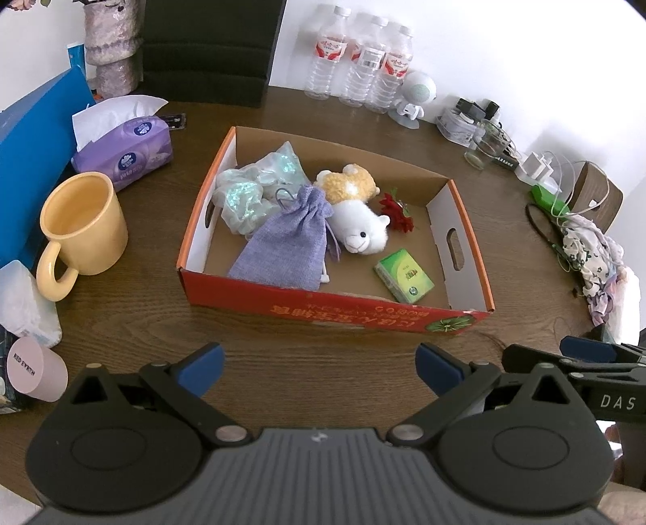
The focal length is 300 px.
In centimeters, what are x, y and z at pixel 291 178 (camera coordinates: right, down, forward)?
(-3.7, -11.8, 36.9)

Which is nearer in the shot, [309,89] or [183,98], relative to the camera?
[183,98]

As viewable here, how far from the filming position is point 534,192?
0.66 metres

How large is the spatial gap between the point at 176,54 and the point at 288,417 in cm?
60.3

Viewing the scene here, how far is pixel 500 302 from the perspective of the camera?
41.6 centimetres

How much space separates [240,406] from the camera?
10.19 inches

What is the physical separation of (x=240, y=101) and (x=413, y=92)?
0.37m

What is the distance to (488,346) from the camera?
0.37 meters

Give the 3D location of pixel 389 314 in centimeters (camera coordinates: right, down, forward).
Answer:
(6.8, 4.3, 29.7)

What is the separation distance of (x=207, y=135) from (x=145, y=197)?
0.17 m

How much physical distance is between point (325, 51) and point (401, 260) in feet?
1.49

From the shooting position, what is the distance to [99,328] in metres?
0.25

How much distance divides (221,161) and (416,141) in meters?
0.46

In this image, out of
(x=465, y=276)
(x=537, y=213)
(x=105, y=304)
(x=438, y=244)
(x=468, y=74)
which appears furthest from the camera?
(x=537, y=213)

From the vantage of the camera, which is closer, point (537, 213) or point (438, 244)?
point (438, 244)

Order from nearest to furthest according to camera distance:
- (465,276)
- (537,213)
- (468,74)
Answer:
(465,276)
(468,74)
(537,213)

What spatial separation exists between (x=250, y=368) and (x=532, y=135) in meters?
0.99

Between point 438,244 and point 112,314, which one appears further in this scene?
point 438,244

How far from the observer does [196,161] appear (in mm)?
408

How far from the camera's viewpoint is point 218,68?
0.44 m

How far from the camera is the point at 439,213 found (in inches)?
17.22

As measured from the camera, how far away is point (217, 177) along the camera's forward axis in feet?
1.03

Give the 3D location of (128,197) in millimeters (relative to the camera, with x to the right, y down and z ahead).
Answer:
(-263, -102, 343)
